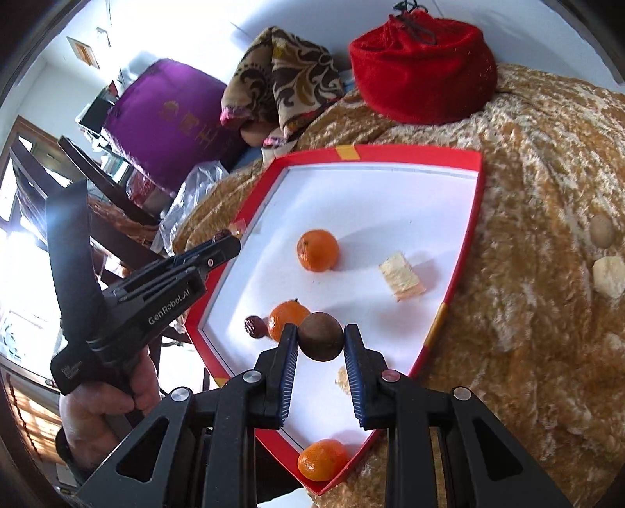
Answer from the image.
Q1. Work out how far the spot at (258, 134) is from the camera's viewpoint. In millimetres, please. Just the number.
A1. 411

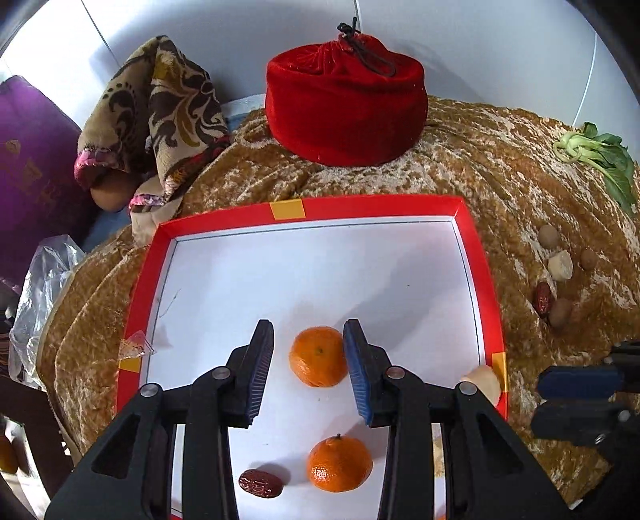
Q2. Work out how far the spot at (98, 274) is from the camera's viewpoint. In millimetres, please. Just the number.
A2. 190

